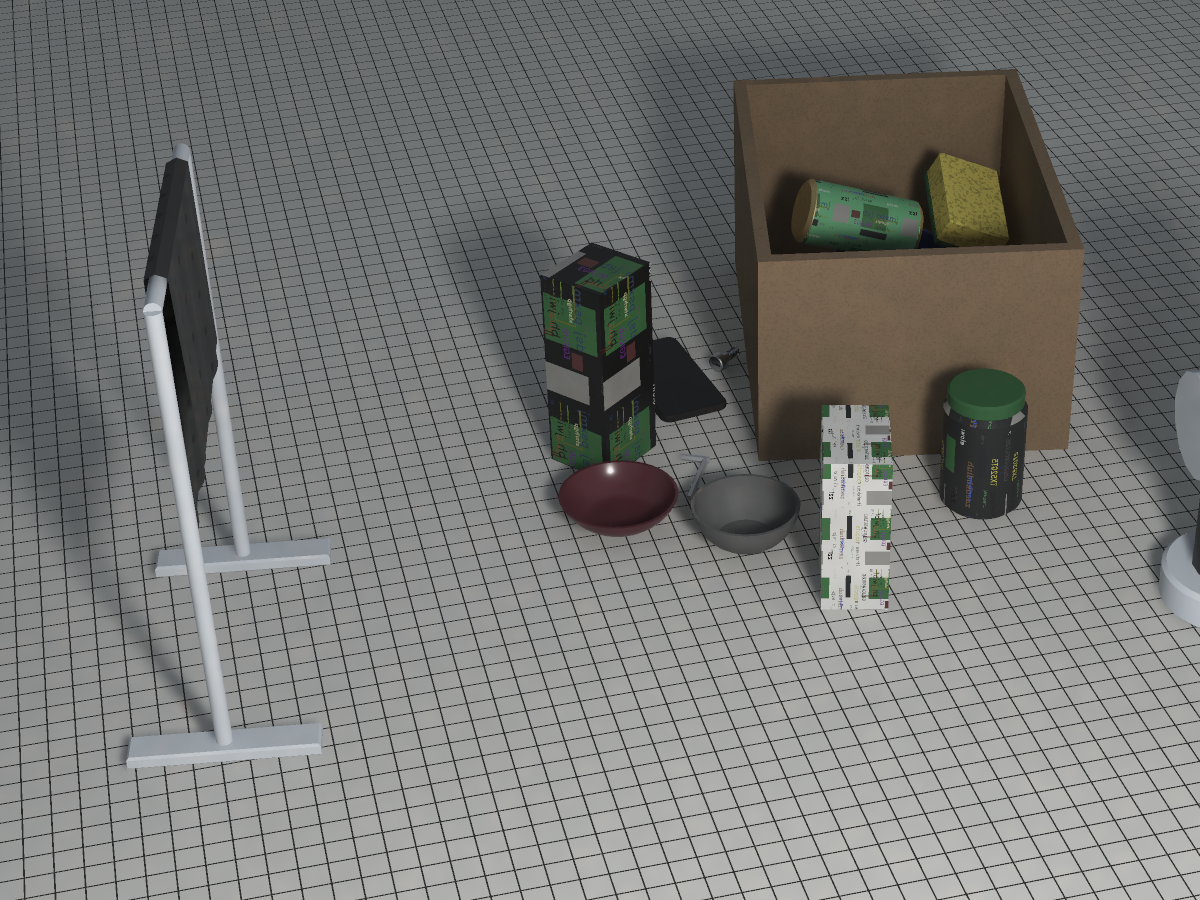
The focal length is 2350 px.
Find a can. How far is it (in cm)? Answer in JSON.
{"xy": [854, 218], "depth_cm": 237.5}
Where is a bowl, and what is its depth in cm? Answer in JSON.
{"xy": [745, 512], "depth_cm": 219.3}
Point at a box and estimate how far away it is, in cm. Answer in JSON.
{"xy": [855, 507], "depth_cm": 201.5}
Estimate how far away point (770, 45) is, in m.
3.104
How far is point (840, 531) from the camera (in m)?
2.029
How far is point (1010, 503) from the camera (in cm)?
217.5
